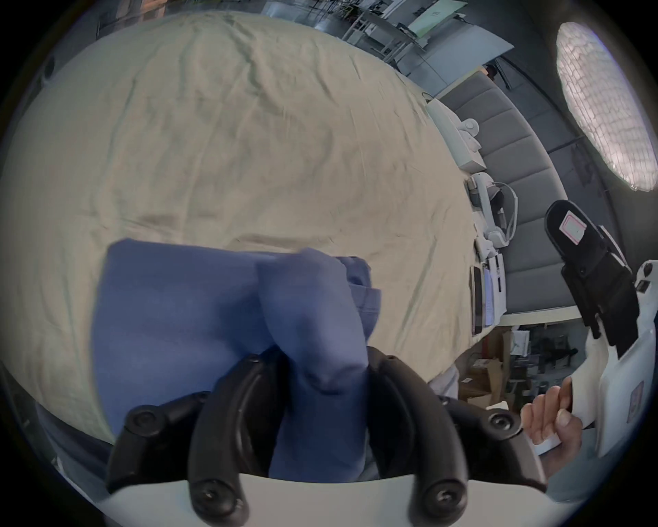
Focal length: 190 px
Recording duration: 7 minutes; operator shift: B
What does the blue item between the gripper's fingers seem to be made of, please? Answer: Soft woven fabric
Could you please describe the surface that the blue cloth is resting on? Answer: The blue cloth is resting on a bed-like surface covered with a wrinkled, pale yellow fabric.
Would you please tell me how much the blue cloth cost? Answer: I'm sorry, but the photo can't show what the blue cloth cost.
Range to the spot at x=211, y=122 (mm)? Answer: 150 millimetres
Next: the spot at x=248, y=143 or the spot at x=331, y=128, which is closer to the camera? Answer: the spot at x=248, y=143
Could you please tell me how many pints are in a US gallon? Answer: There are 8 US pints in a US gallon.
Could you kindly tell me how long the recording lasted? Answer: The recording lasted 7 minutes.
